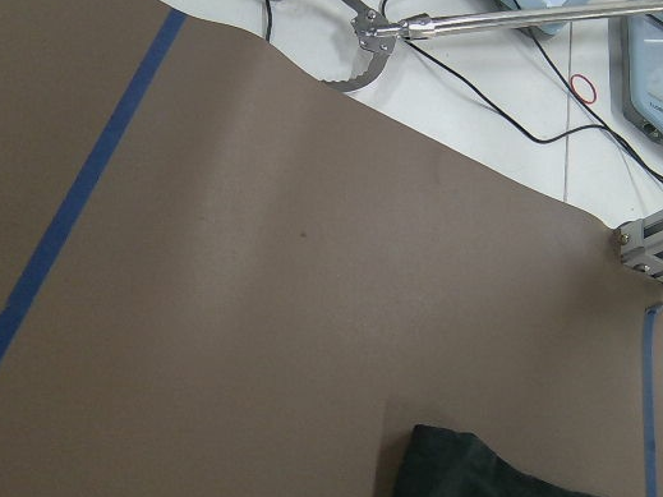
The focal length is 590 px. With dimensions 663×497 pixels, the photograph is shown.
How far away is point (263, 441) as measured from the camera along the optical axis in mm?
304

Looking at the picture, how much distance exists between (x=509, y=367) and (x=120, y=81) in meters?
0.296

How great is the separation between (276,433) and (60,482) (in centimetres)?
10.0

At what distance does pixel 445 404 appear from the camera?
1.160 ft

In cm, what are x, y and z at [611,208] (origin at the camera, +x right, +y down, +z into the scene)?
(31.3, -4.4, 65.2)

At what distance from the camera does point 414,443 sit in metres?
0.333

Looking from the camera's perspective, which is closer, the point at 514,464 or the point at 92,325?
the point at 92,325

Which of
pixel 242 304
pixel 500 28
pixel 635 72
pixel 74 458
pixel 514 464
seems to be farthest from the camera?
pixel 635 72

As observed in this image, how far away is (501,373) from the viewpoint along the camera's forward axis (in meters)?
0.378

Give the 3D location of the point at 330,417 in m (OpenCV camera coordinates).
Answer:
(-0.001, 0.091, 0.323)

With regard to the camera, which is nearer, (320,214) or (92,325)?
(92,325)

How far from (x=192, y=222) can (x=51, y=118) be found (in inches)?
3.61

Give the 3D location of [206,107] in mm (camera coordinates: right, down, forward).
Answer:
(-76, -85, 363)

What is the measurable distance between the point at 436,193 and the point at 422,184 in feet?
0.040

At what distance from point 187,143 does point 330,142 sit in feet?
0.307

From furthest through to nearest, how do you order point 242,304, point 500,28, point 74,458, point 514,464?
1. point 500,28
2. point 514,464
3. point 242,304
4. point 74,458

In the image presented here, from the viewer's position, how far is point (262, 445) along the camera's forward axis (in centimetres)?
30.3

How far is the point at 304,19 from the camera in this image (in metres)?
0.571

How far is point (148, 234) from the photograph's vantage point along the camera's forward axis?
1.050 ft

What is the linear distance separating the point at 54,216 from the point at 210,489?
0.155m

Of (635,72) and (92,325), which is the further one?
(635,72)

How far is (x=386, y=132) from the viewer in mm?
415

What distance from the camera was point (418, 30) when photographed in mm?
583
